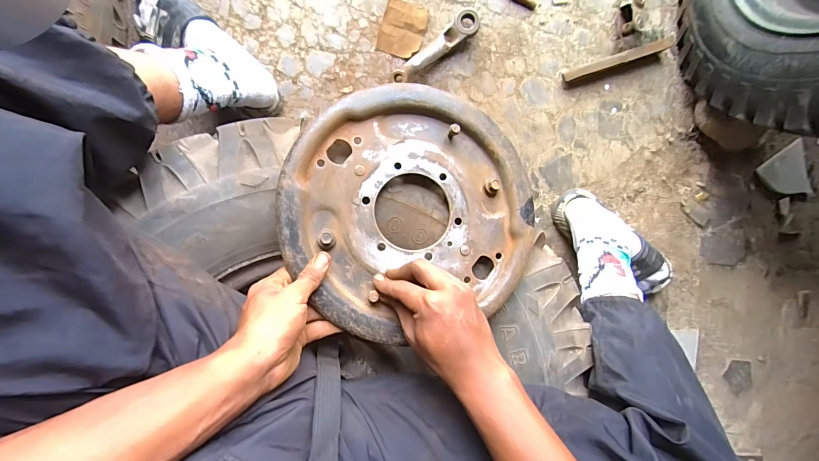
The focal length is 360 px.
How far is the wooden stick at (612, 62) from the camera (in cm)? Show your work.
Endpoints: (562, 78), (675, 39)
True size: about 23.0 cm
Size in pixels = sqrt((675 - 562)^2 + (78 - 39)^2) = 120 px
Depth = focal length * true size / size in pixels = 360 * 23.0 / 120 = 69.0 cm
